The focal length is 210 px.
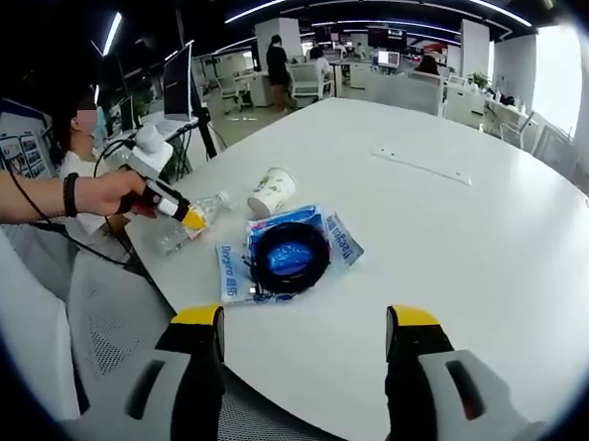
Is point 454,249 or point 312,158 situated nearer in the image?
point 454,249

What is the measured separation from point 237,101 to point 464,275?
471.1 centimetres

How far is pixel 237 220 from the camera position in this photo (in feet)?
1.30

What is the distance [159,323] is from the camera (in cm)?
25.2

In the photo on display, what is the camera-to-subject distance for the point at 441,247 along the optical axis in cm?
28.7

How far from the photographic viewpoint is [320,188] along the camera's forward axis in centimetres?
43.5

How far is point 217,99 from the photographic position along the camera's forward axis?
410.8cm

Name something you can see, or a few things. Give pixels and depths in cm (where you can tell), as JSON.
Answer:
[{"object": "mesh chair", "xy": [121, 330]}, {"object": "packets", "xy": [290, 256], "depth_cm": 30.3}, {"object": "cup", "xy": [272, 191], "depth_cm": 36.5}, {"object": "bottle", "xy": [185, 226], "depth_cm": 33.7}]

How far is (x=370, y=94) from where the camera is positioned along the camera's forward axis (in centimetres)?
99.1

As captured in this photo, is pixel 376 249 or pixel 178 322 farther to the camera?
pixel 376 249

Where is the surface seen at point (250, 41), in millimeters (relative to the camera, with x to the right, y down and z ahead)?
(-1212, -4745, 3926)

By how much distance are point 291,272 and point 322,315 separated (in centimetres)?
7.5

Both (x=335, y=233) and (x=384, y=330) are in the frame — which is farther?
(x=335, y=233)

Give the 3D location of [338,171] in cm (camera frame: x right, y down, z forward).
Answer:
(10.3, -11.4, 47.4)

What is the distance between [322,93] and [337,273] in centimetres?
288.9

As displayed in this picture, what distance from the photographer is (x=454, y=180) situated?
0.40 meters

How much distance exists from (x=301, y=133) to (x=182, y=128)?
39.1cm

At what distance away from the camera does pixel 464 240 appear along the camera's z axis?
11.22 inches
